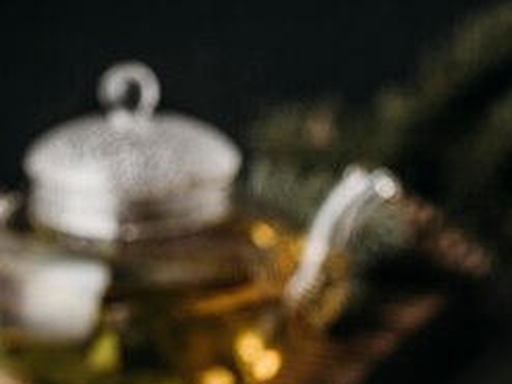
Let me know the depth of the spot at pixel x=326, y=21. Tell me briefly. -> Estimated at 122.1 cm.
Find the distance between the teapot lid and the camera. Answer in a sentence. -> The camera is 96.9 cm from the teapot lid.
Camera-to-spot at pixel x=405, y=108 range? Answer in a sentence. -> I'd estimate 118.0 cm.
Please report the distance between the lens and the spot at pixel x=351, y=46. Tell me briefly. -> Around 122.9 cm.
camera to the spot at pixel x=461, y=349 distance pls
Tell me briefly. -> 112.1 cm from the camera.
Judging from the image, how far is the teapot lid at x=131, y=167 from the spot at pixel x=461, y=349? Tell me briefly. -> About 20.4 cm, straight-line.
